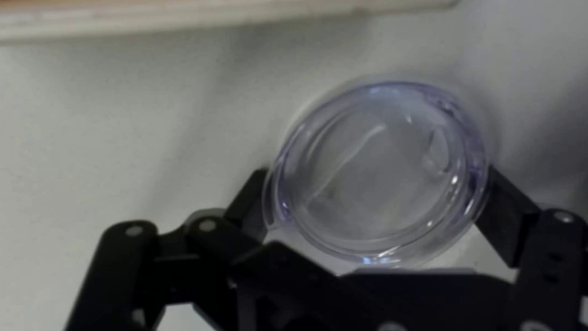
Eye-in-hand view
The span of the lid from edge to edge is 75mm.
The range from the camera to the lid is 159mm.
